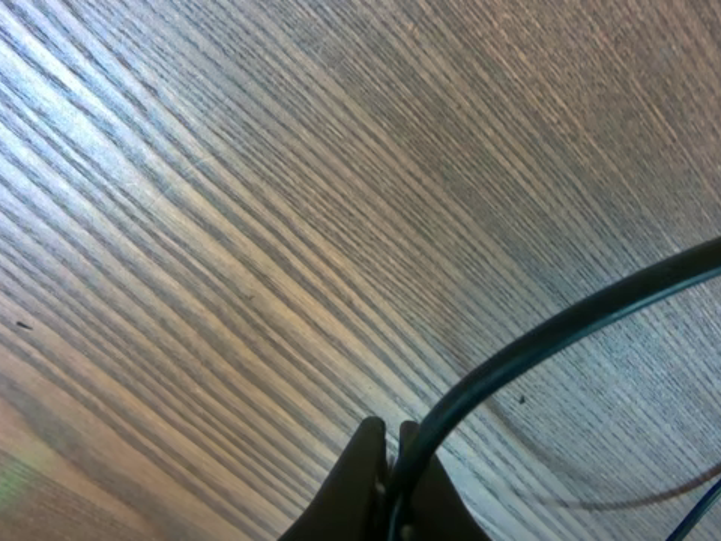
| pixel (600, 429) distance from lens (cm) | 15.7 |
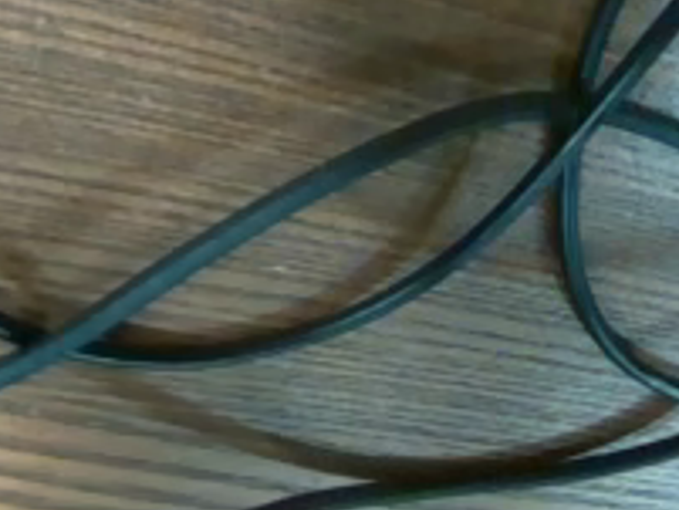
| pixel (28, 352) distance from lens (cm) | 15.6 |
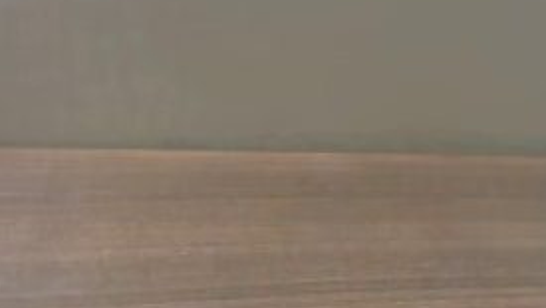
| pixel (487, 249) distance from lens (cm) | 47.5 |
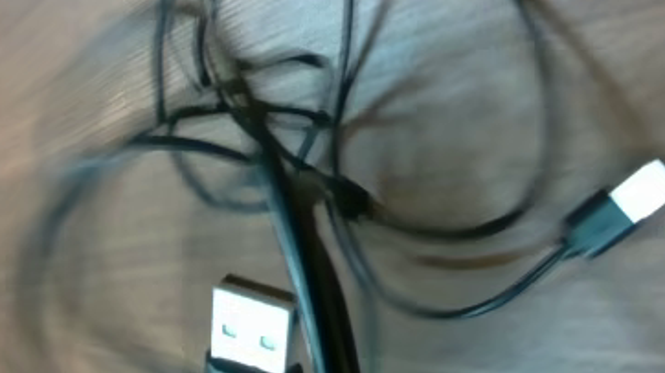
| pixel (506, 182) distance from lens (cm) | 19.5 |
